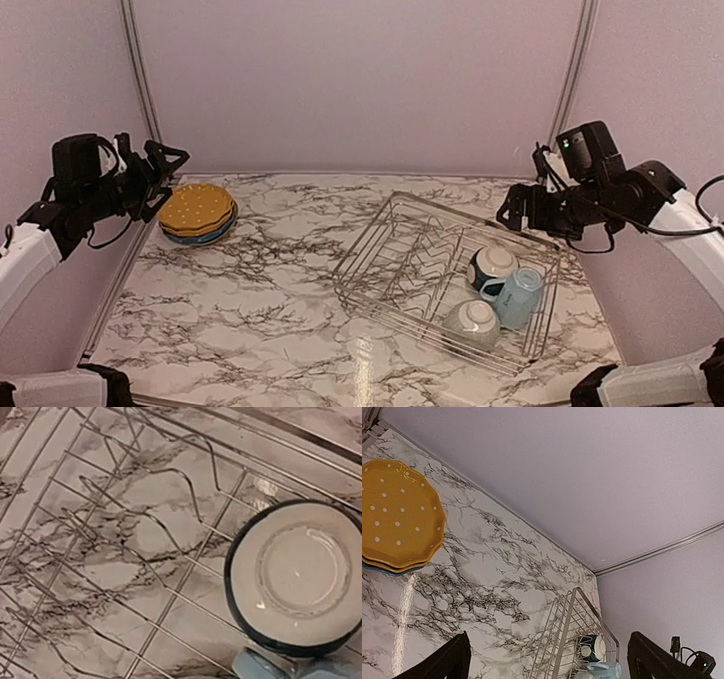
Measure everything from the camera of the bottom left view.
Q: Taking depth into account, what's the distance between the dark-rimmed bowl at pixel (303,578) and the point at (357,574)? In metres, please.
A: 0.03 metres
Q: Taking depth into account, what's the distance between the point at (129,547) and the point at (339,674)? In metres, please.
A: 0.23 metres
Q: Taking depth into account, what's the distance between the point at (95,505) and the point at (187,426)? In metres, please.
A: 0.12 metres
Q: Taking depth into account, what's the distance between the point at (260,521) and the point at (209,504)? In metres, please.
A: 0.10 metres
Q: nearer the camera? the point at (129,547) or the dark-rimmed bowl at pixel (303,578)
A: the dark-rimmed bowl at pixel (303,578)
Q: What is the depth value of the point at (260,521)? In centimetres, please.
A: 27 centimetres
